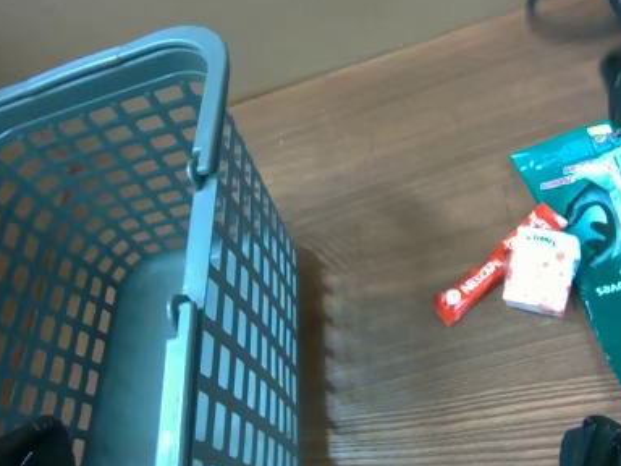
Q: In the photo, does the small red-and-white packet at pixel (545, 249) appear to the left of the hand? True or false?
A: False
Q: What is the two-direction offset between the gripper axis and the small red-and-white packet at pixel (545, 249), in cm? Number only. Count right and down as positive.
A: (20.1, 13.3)
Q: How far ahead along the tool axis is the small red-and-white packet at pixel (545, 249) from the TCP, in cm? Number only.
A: 36.5
